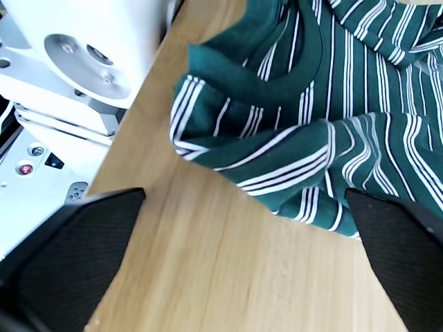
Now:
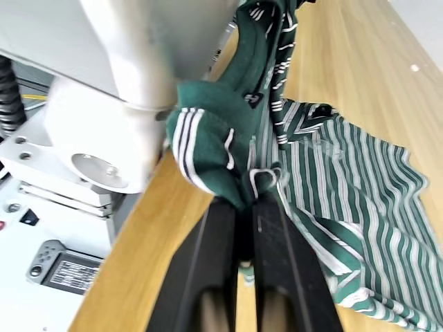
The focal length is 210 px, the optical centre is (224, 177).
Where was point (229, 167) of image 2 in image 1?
moved
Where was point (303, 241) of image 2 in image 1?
on the gripper
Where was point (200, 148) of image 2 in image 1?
moved
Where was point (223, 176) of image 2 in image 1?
moved
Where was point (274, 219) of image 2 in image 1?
on the gripper
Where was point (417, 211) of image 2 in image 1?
out of view
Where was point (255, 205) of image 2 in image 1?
on the gripper
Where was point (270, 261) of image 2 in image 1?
on the gripper
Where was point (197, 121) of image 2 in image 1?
moved
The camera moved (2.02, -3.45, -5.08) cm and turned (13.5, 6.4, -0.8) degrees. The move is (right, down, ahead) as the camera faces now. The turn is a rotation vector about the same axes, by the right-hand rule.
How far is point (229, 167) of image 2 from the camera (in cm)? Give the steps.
Same point in image 1: it moved, so can't triangulate
Depth ≈ 8.0 cm
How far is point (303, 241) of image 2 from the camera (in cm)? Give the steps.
Same point in image 1: it moves with the camera, so can't triangulate
Depth ≈ 6.3 cm
